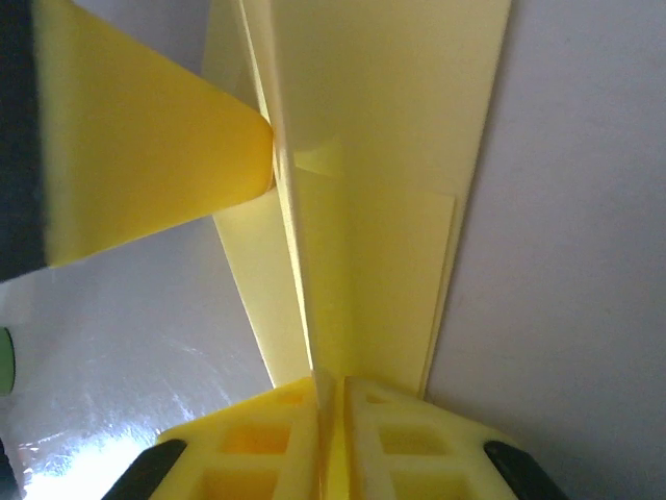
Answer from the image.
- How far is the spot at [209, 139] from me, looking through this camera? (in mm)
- Roughly 73 millimetres.
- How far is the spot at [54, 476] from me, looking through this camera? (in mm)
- Roughly 235 millimetres.
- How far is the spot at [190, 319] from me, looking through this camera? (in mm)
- Roughly 142 millimetres.
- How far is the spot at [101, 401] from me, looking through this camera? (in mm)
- Roughly 191 millimetres.
